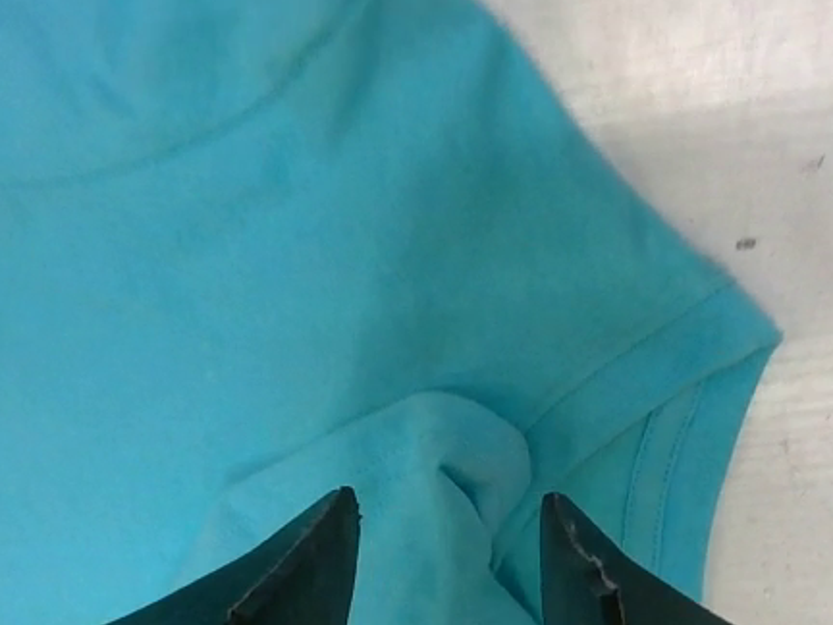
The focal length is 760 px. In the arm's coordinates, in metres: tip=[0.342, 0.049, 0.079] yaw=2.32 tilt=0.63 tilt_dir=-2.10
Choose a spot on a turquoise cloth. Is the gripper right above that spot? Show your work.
Turquoise cloth: at (236, 234)
Spot straight below the gripper: (498, 434)
Offset right in the image: about -0.070 m
Offset up in the image: about 0.051 m
Image right, in the arm's axes = (cos(yaw), sin(yaw)) = (cos(2.32), sin(2.32)) = (-0.681, 0.732)
Image up, in the arm's axes = (-sin(yaw), cos(yaw)) = (-0.732, -0.681)
Move = offset right * image right + offset up * image up = -0.070 * (-0.681, 0.732) + 0.051 * (-0.732, -0.681) = (0.010, -0.086) m
Goal = tip + move = (0.342, 0.049) + (0.010, -0.086) = (0.352, -0.037) m
Length of the move = sqrt(0.010^2 + (-0.086)^2) = 0.087 m
Lined up (within 0.02 m)? 0.087 >= 0.02, so no
